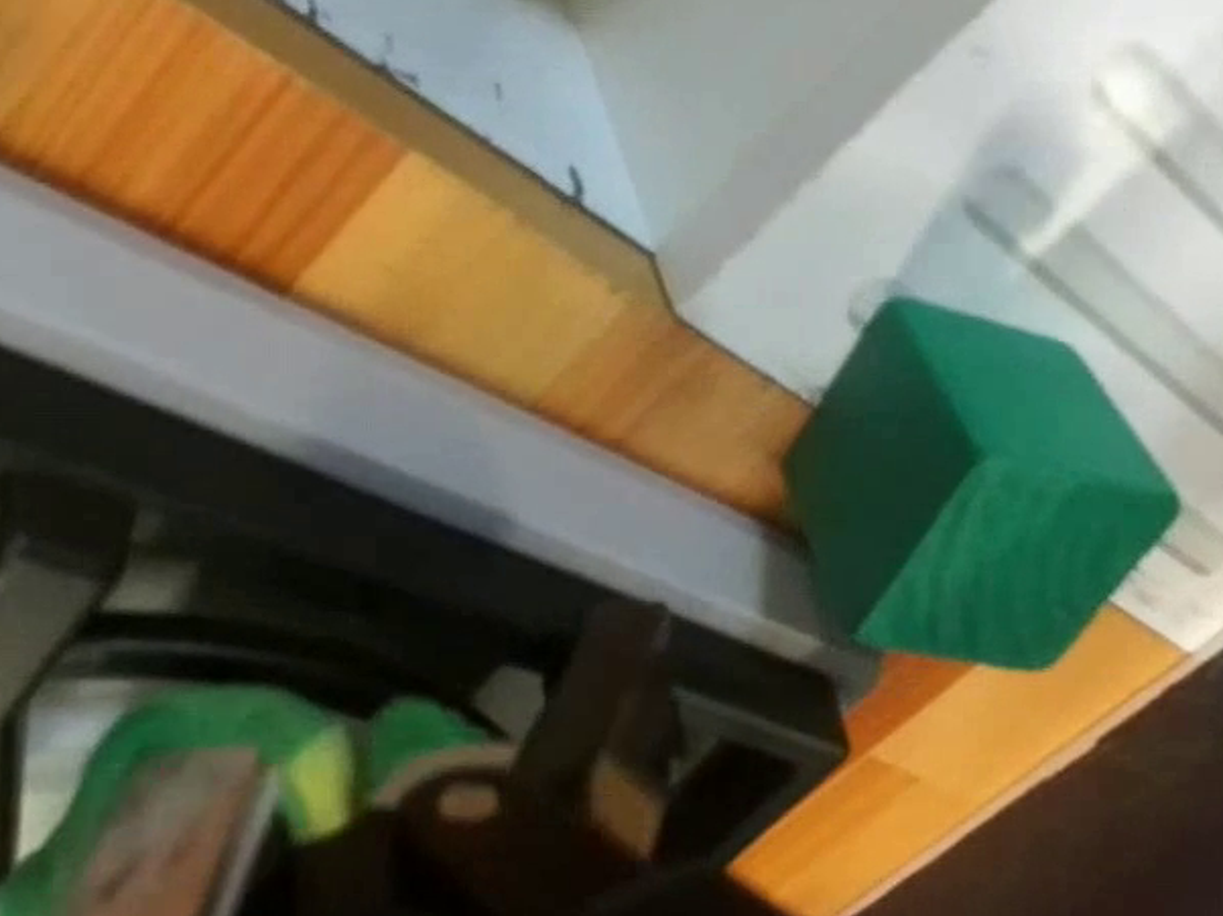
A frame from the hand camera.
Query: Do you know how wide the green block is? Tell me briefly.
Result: A grasp on the green block requires a jaw opening of about 3.9 cm.
